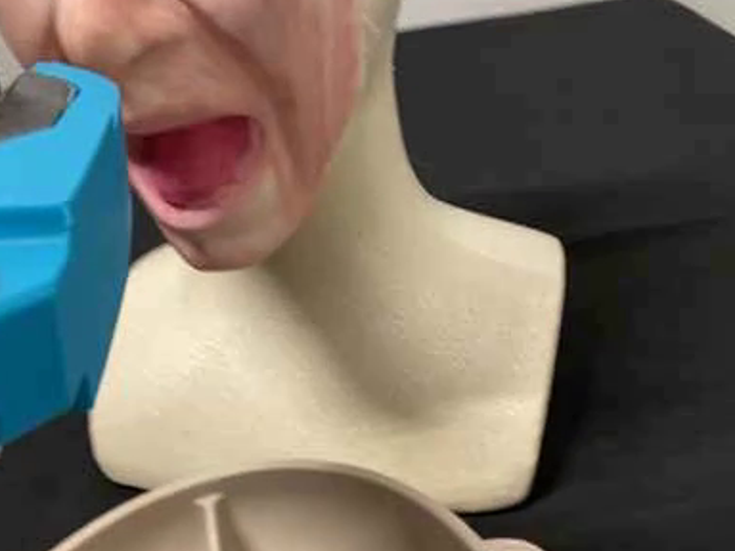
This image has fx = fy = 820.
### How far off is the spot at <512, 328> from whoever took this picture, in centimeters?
~33.5 cm

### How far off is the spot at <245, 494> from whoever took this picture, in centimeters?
~30.1 cm

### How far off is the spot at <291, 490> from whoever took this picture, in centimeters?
~30.0 cm

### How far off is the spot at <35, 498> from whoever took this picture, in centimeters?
~38.0 cm

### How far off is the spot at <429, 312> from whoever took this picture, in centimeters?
~32.7 cm

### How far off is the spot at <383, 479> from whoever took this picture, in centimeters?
~28.4 cm

